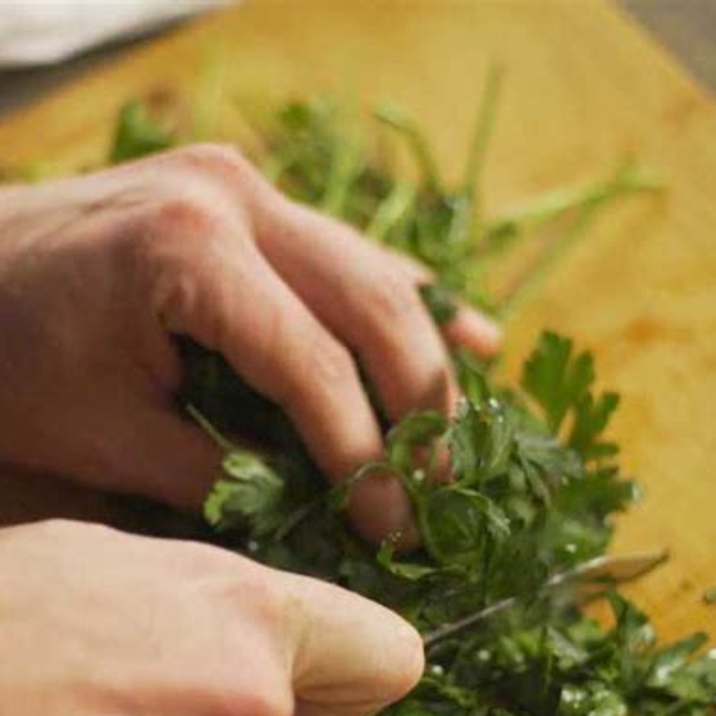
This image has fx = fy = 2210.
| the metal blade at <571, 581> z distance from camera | 22 inches |
